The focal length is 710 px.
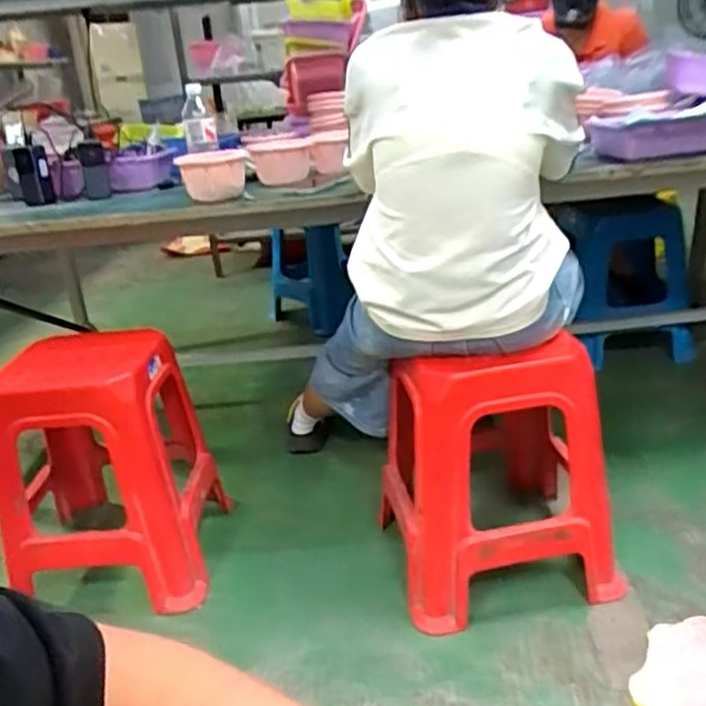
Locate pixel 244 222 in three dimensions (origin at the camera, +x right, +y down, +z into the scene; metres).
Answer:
(-0.215, -0.259, 1.409)

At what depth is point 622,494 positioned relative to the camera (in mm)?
1611

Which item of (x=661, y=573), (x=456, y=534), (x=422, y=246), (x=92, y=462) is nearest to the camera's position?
(x=422, y=246)

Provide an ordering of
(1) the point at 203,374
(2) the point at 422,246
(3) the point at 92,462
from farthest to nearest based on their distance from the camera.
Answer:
(1) the point at 203,374 > (3) the point at 92,462 > (2) the point at 422,246

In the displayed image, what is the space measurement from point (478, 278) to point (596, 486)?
433mm

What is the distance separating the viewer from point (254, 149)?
1455 millimetres

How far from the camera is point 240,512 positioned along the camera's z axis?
166.0cm

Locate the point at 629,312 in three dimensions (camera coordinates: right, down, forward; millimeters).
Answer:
(837, -124, 2144)

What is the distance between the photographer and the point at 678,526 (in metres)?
1.432

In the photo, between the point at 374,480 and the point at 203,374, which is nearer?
the point at 374,480

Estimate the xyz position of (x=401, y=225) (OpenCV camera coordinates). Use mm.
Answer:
(74, -195, 1086)

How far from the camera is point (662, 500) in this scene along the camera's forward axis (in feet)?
5.254

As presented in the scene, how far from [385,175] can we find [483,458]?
2.509 ft

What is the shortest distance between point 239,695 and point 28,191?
1498 mm

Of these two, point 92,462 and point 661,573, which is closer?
point 661,573

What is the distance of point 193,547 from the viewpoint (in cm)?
137.5

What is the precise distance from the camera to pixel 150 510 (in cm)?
131.8

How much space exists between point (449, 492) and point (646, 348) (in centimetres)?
126.4

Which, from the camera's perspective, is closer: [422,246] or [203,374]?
[422,246]

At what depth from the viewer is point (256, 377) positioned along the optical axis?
7.341 ft

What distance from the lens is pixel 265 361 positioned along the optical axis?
7.197 ft

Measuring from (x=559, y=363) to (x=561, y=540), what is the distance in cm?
32.4

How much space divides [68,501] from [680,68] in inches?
68.56
